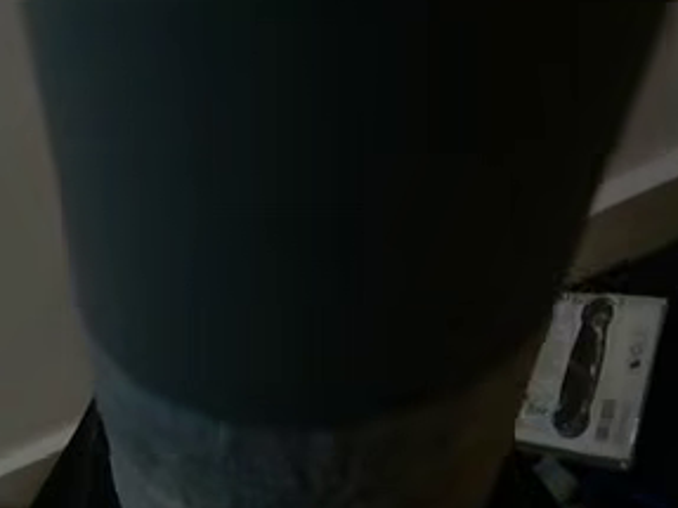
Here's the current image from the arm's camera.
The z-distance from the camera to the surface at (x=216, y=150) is 0.05 m.
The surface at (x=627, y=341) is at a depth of 0.68 m.
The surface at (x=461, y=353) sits 0.06 m from the camera.
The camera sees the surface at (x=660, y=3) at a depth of 0.05 m.
